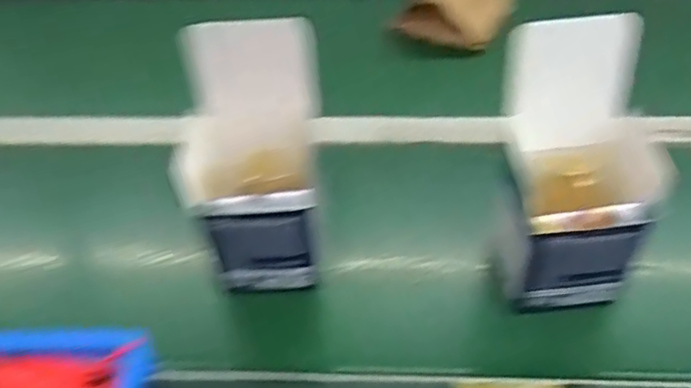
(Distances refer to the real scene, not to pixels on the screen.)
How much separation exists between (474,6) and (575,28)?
0.949 feet

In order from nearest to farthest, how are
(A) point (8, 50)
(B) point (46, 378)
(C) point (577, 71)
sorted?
1. (B) point (46, 378)
2. (C) point (577, 71)
3. (A) point (8, 50)

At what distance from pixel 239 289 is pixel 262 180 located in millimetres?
92

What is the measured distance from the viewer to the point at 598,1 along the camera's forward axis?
1.027 metres

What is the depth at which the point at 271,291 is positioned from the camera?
19.30 inches

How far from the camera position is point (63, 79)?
2.837 ft

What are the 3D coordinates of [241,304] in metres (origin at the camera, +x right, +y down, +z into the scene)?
(-0.082, 0.089, 0.496)

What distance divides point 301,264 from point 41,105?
56.4 centimetres

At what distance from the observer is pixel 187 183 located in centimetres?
42.8

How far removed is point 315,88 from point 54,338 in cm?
25.1

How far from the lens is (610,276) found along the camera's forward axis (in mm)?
441

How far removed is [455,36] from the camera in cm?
69.1

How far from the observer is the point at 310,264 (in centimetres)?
47.3

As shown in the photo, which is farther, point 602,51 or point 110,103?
point 110,103

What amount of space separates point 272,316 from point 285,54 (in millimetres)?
206

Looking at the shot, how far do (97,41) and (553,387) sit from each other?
74.0 centimetres

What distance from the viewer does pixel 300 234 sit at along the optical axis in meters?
0.451

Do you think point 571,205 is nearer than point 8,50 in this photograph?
Yes

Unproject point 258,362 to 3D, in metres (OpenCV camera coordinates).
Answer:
(-0.071, 0.138, 0.500)

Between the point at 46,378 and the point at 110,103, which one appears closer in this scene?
the point at 46,378

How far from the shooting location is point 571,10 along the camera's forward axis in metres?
1.061

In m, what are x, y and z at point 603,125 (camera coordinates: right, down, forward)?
(0.188, -0.049, 0.457)

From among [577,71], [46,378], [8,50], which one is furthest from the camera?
[8,50]
